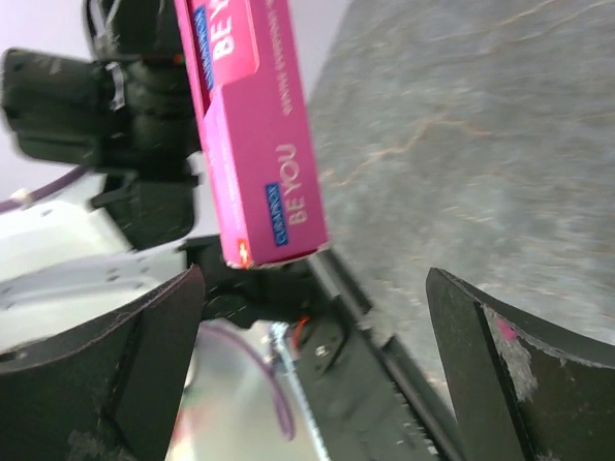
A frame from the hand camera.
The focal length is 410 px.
The horizontal offset in the image from the tool tip to the pink toothpaste box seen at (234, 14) is 3 cm left.
Moving straight along its axis, the tool tip reaches the level of the pink toothpaste box after 6 cm.
